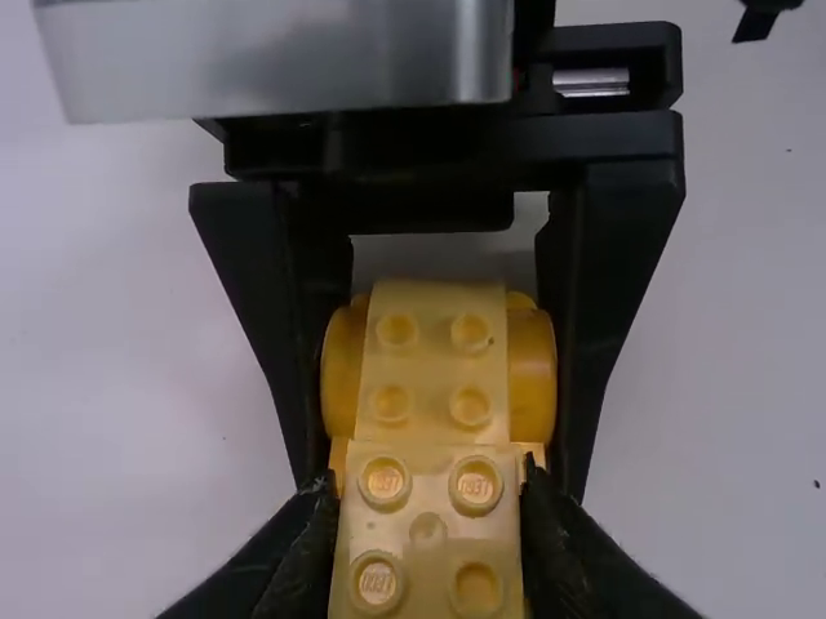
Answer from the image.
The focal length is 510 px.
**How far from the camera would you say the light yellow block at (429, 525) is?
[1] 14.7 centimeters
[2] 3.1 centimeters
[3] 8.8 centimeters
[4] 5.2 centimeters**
[3]

